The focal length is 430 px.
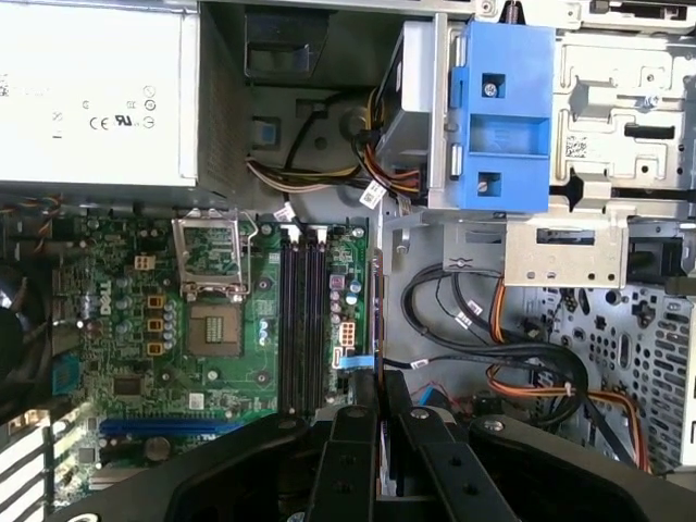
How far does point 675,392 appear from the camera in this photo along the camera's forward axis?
0.223 meters

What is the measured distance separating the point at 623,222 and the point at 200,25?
217 millimetres

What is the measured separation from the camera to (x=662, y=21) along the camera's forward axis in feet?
0.656

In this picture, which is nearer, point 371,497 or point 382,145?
point 371,497

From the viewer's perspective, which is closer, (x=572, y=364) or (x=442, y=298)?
(x=572, y=364)

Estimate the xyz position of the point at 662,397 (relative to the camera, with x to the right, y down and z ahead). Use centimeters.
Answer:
(17.0, 7.1, 23.1)

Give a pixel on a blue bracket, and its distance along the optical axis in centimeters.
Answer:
(501, 113), 18.8 centimeters

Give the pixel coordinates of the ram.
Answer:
(377, 311)

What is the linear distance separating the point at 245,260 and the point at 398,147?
14.7 cm

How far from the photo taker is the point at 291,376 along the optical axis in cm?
33.9

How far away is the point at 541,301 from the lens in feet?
1.195

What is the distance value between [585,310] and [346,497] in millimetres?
282

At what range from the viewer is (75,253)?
1.075ft

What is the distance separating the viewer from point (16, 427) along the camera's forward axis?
301 mm

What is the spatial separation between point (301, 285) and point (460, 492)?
0.265 metres

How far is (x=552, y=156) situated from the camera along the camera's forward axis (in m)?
0.201

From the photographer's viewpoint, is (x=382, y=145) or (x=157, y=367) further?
(x=157, y=367)

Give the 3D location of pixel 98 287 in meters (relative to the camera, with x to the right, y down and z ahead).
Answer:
(-0.195, 0.017, 0.331)

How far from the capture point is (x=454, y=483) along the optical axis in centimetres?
8.2
